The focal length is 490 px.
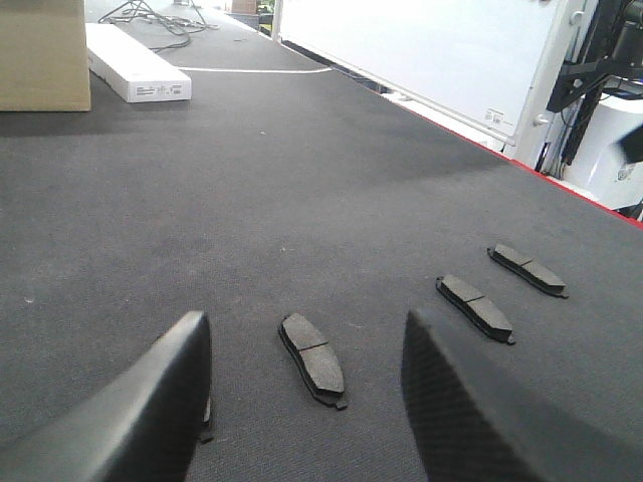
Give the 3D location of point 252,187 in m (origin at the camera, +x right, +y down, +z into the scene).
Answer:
(-0.086, -0.049, 0.763)

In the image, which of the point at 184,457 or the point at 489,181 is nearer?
the point at 184,457

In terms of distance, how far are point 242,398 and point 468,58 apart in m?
1.000

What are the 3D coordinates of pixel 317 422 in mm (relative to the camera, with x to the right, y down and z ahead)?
(8, 165, 403)

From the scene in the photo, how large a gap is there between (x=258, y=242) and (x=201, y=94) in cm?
63.6

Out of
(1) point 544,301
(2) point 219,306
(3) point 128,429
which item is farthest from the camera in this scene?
(1) point 544,301

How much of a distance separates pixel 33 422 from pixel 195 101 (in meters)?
0.833

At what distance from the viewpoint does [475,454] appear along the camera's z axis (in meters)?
0.080

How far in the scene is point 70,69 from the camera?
89.0 cm

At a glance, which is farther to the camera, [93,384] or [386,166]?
[386,166]

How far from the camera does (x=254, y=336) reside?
0.477 metres

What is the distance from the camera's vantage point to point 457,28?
116.8cm

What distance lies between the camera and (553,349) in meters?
0.525

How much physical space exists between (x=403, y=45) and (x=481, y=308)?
3.184 feet

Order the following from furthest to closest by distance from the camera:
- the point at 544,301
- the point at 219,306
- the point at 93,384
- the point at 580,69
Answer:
the point at 580,69 > the point at 544,301 > the point at 219,306 > the point at 93,384

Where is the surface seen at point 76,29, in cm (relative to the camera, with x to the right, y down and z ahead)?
(-39.9, -32.8, 86.2)

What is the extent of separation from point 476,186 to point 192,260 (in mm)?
555

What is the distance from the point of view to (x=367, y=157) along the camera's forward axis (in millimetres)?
946

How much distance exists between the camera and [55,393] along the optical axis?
1.288ft

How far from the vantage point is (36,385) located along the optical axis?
39.7 cm

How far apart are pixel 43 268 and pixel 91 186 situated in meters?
0.197

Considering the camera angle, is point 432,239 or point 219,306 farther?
point 432,239

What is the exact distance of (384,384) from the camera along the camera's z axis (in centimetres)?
44.9
